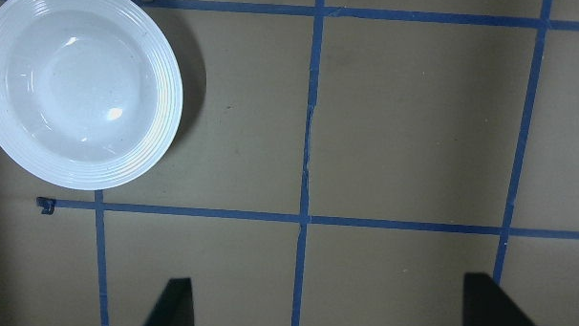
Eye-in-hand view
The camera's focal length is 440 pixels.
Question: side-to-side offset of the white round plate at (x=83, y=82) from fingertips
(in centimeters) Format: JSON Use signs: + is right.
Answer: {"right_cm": -24.6}

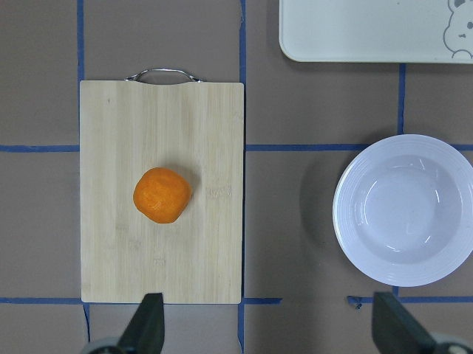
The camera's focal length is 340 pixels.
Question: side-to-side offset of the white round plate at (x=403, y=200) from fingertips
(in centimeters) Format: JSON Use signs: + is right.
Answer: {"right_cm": 23.8}

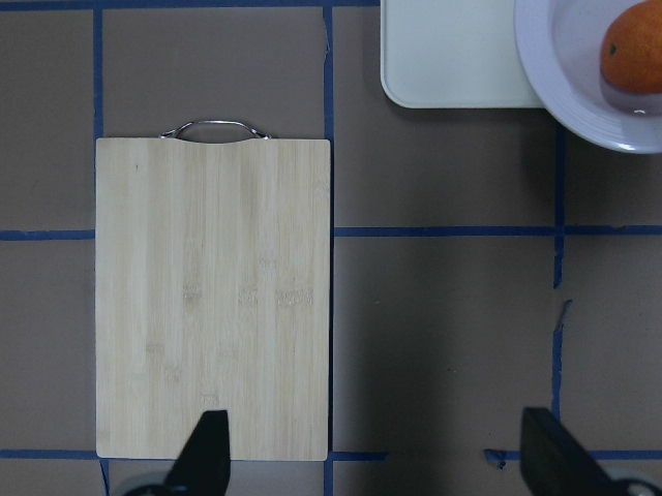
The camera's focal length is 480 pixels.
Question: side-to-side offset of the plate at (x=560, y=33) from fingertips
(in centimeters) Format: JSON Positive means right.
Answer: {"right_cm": 20.1}

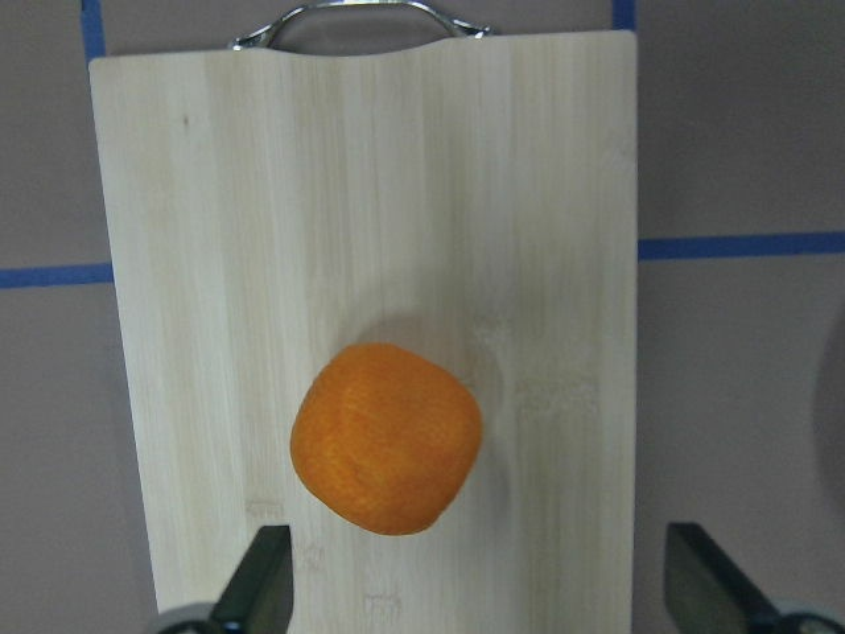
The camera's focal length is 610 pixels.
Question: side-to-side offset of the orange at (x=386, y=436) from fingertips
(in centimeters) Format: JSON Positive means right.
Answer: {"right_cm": -2.7}

